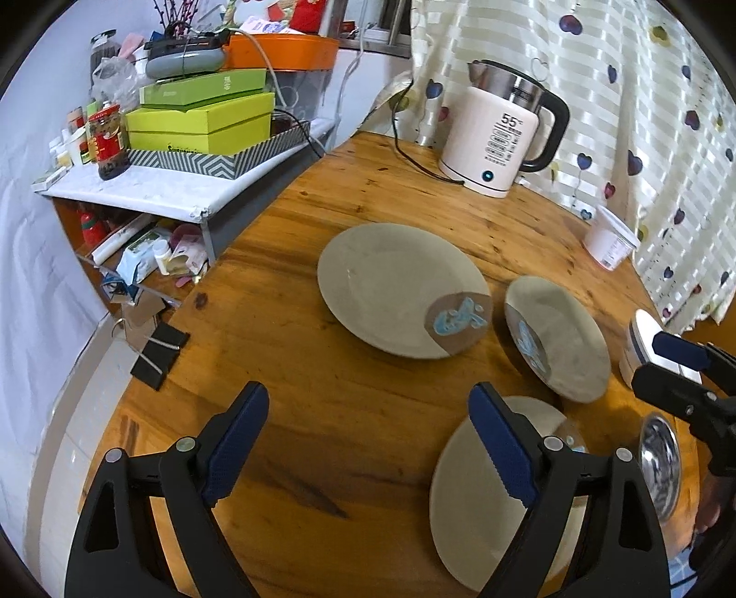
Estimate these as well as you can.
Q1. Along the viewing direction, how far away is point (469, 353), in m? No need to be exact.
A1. Approximately 0.22 m.

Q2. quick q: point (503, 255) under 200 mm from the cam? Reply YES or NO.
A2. NO

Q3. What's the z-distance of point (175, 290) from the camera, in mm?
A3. Roughly 515 mm.

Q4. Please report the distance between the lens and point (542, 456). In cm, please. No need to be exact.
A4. Roughly 6 cm from the viewpoint.

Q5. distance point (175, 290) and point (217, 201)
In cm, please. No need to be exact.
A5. The distance is about 33 cm.

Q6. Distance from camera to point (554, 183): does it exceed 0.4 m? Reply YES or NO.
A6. YES

